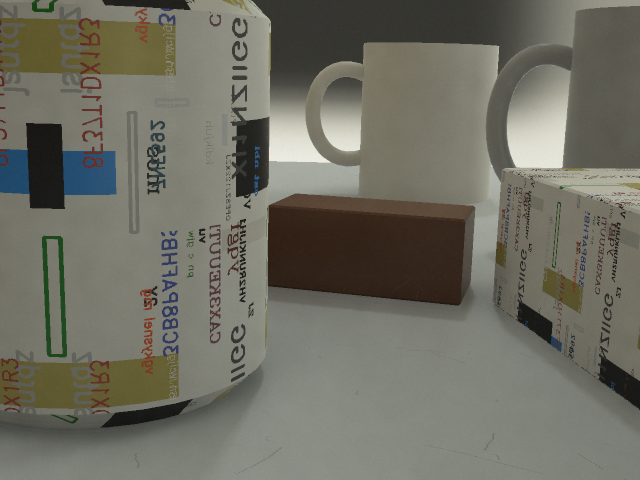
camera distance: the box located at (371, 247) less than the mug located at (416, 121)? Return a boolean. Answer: True
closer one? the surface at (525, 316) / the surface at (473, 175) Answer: surface at (525, 316)
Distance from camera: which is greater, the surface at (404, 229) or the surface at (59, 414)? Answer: surface at (404, 229)
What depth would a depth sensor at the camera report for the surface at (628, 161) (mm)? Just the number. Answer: 348
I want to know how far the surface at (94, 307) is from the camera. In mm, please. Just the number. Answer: 181
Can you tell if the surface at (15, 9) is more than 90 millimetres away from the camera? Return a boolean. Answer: True
